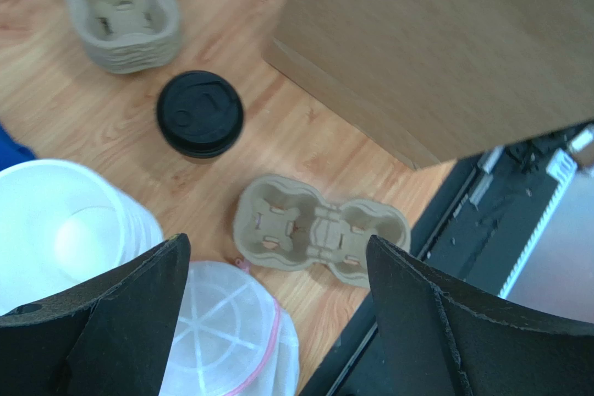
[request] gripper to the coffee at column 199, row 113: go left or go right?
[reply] left
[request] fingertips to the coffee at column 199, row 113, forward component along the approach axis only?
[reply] 20.6 cm
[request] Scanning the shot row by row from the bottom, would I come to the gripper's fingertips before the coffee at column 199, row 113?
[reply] yes
